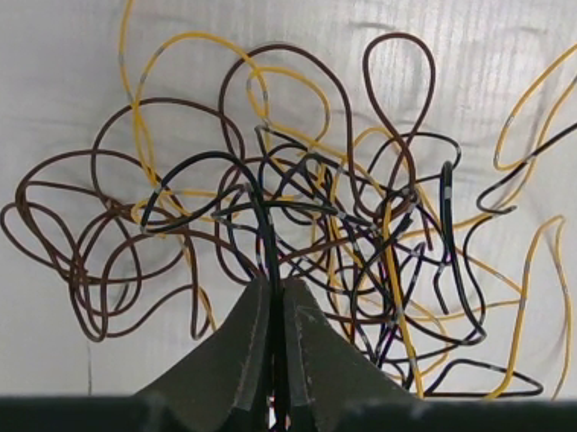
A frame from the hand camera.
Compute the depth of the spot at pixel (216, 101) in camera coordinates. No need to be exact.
The camera is 9 in from the spot at pixel (216, 101).
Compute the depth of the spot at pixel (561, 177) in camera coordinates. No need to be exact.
The camera is 10 in from the spot at pixel (561, 177).
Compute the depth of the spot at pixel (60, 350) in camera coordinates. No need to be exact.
The camera is 11 in from the spot at pixel (60, 350).
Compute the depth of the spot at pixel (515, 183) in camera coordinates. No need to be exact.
The camera is 10 in from the spot at pixel (515, 183).
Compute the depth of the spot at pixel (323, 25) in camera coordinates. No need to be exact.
The camera is 9 in from the spot at pixel (323, 25).
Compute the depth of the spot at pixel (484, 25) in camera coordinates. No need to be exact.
The camera is 9 in from the spot at pixel (484, 25).
